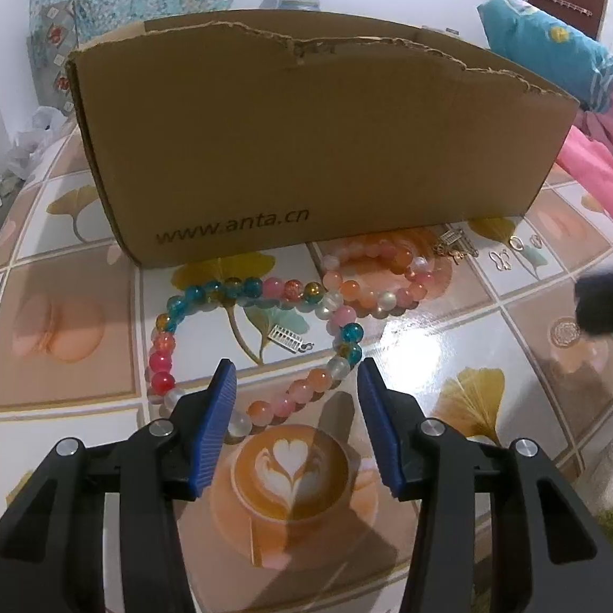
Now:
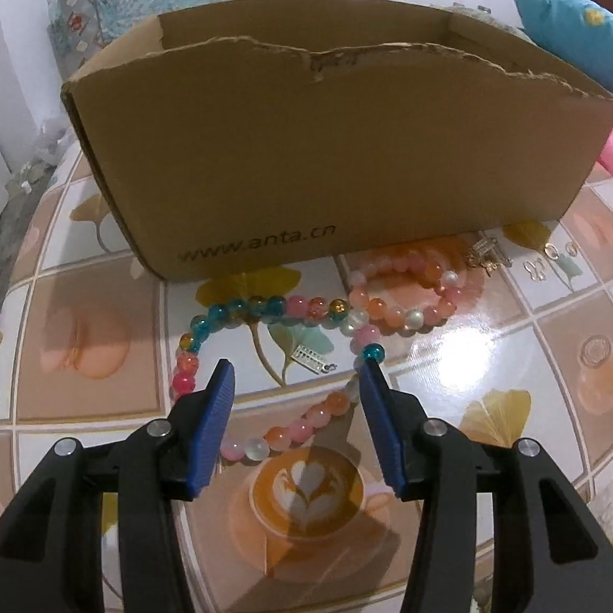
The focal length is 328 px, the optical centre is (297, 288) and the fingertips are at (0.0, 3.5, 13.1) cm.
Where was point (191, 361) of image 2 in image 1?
[168, 340]
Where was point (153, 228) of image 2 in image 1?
[136, 207]
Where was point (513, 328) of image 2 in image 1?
[482, 312]
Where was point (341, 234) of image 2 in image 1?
[314, 221]
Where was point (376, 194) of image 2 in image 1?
[349, 181]
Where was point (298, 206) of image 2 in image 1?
[275, 189]
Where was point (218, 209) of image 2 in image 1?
[200, 189]
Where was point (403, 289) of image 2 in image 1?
[375, 274]
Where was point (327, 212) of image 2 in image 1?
[302, 197]
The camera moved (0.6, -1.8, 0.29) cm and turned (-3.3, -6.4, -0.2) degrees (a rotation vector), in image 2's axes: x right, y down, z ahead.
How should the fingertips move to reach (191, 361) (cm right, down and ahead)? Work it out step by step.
Same point in image 1: (168, 340)
Lens distortion: small
Corrected for the turn = (168, 340) rotated by (3.3, 6.4, 0.2) degrees = (209, 319)
Shift in y = 319 - 361 = -42 px
Pixels from centre = 319 - 288 = 31 px
Depth = (focal length * move down - pixels from centre * move ahead) / shift = (328 * (-1.8) - 31 * 0.29) / (-42) = (-590.4 - 8.99) / (-42) = -599.39 / (-42) = 14.3 cm
Right of the camera ~ -4.9 cm
Down from the camera ~ 3.3 cm
Offset = (right, down, depth) - fingertips = (-4.9, 3.3, 14.3) - (0.0, 3.5, 13.1) = (-4.9, -0.2, 1.2) cm
Between the fingers? maybe
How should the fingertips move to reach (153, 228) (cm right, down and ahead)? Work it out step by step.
Same point in image 1: (136, 207)
Lens distortion: too large to triangulate
Estimated depth ~ 13.8 cm
Right of the camera ~ -6.6 cm
Down from the camera ~ -2.7 cm
Offset = (right, down, depth) - fingertips = (-6.6, -2.7, 13.8) - (0.0, 3.5, 13.1) = (-6.6, -6.2, 0.7) cm
Between the fingers? no
